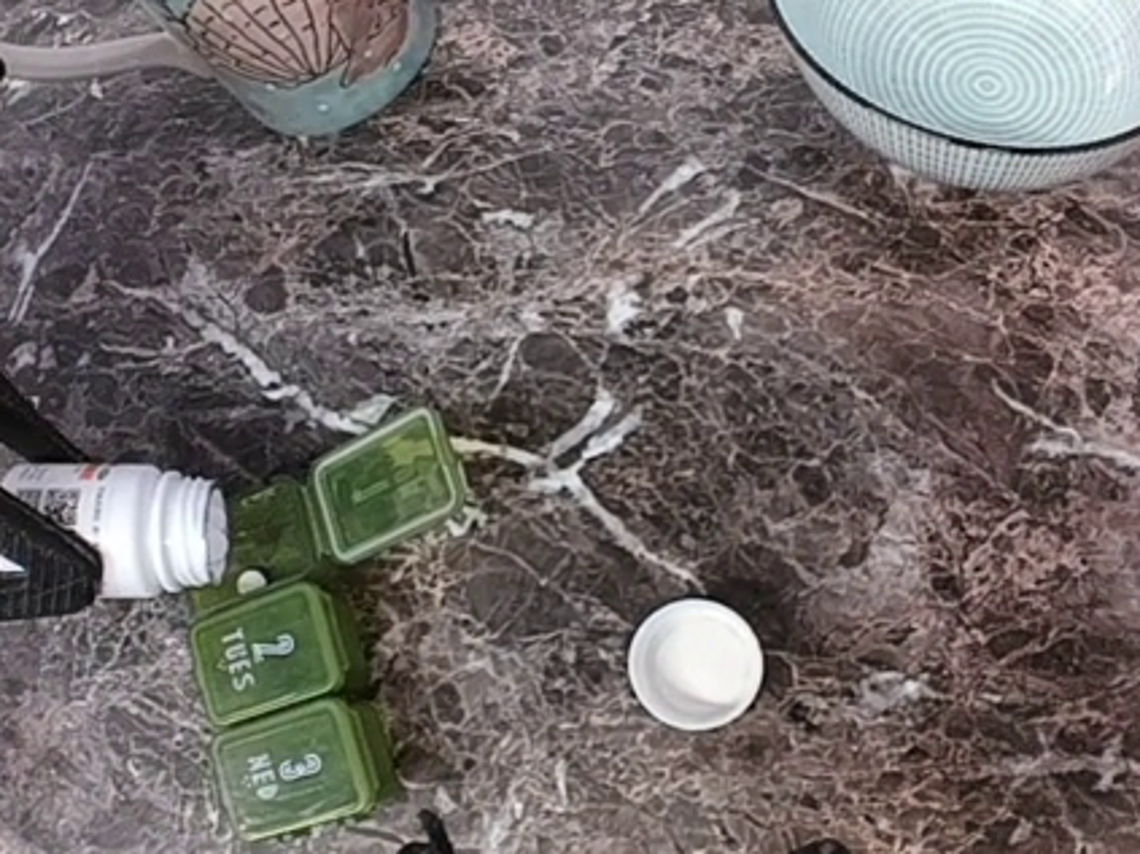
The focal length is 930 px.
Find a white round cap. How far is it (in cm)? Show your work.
Location: (691, 650)
Edges: (629, 664), (761, 664)
Size in pixels = 761 - 629 = 132 px
Actual size: about 3.0 cm
Depth = focal length * actual size / size in pixels = 930 * 3.0 / 132 = 21.1 cm
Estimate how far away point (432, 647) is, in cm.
22.8
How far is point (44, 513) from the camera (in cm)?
18.8
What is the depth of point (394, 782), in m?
0.21
